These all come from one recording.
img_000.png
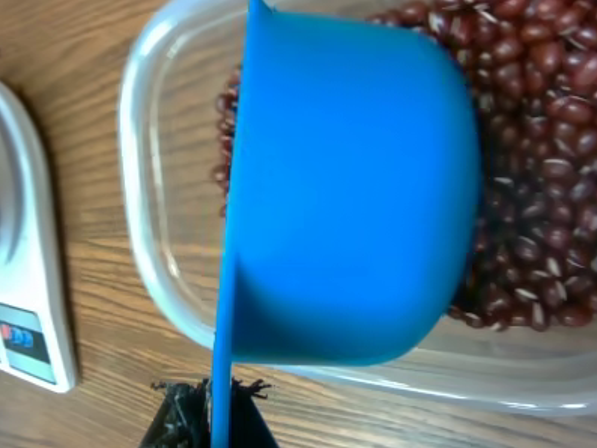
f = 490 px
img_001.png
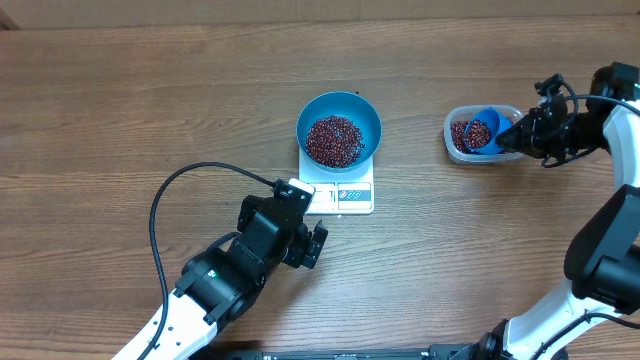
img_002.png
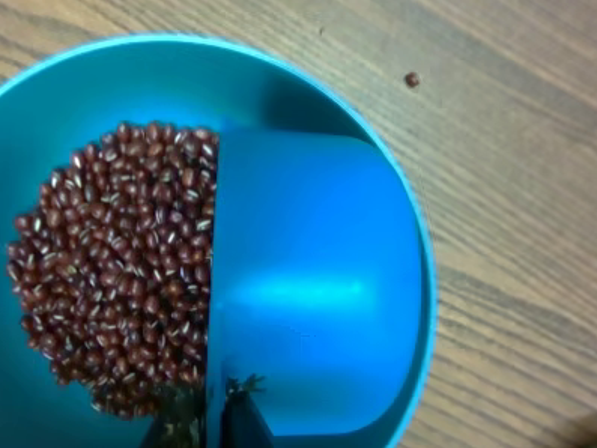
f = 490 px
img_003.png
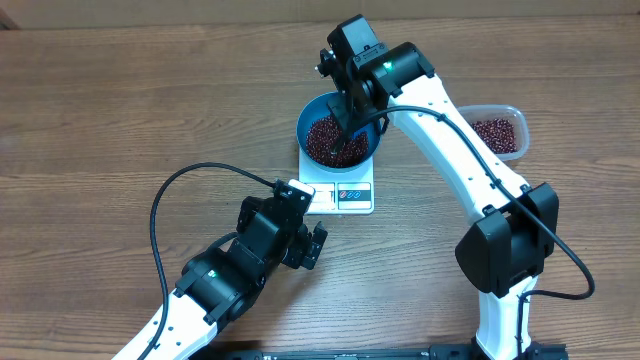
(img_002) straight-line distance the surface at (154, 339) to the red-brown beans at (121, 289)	23 millimeters
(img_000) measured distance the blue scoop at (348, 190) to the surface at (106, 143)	213 millimeters
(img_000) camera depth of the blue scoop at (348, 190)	101 millimeters
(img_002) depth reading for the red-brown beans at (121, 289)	179 millimeters
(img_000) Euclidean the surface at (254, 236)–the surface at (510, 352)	126 millimeters
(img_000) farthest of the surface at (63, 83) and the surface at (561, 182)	the surface at (63, 83)
